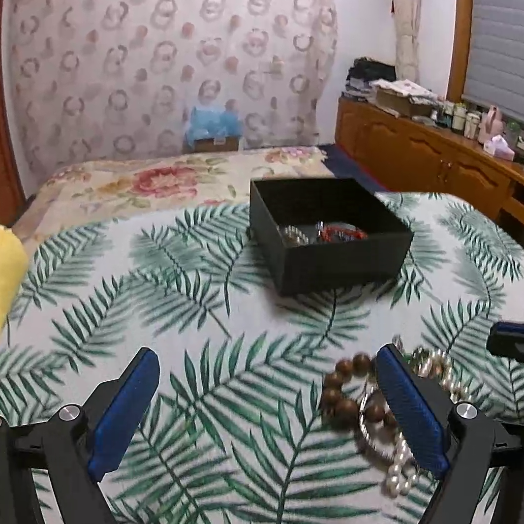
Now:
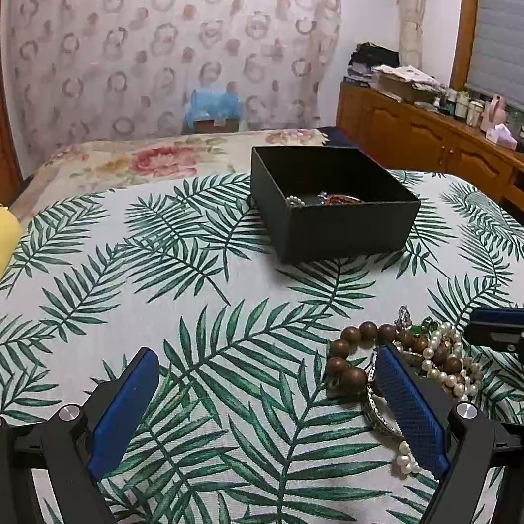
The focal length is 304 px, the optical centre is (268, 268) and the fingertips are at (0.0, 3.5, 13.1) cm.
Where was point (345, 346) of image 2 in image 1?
[339, 377]
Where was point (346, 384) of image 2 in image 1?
[340, 413]
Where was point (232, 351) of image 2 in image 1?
[234, 383]
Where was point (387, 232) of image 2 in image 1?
[381, 263]
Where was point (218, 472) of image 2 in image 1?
[223, 493]
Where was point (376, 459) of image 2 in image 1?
[368, 480]
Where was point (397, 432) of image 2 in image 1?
[386, 456]
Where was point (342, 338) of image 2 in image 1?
[336, 370]
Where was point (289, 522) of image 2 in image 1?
out of view
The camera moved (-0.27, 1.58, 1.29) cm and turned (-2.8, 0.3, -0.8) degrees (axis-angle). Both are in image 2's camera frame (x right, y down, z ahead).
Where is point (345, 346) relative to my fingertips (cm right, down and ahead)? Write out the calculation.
In image 1: (339, 377)
Lens distortion: too large to triangulate
Estimated depth ≈ 18.2 cm
Right of the camera ≈ 4.8 cm
Down from the camera ≈ 4.9 cm
Offset = (right, down, depth) - fingertips = (4.8, 4.9, 18.2) - (0.0, 3.5, 13.1) = (4.8, 1.4, 5.1) cm
Between the fingers? no
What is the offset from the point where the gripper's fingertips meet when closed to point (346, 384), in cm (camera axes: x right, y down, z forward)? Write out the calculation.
In image 1: (340, 413)
Lens distortion: too large to triangulate
Estimated depth ≈ 15.9 cm
Right of the camera ≈ 4.4 cm
Down from the camera ≈ 6.6 cm
Offset = (right, down, depth) - fingertips = (4.4, 6.6, 15.9) - (0.0, 3.5, 13.1) = (4.4, 3.1, 2.8) cm
Between the fingers? no
